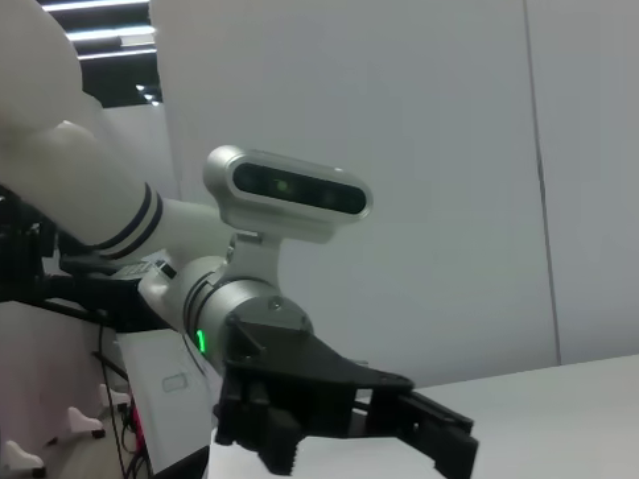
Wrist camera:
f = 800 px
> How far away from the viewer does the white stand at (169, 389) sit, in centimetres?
169.8 centimetres
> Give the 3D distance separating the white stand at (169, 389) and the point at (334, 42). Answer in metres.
1.058 metres
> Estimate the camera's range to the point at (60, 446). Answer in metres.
3.395 metres
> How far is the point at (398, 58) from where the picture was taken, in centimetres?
85.0 centimetres
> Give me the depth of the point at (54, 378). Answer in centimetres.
346.0 centimetres
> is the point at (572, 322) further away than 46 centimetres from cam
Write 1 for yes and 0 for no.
1
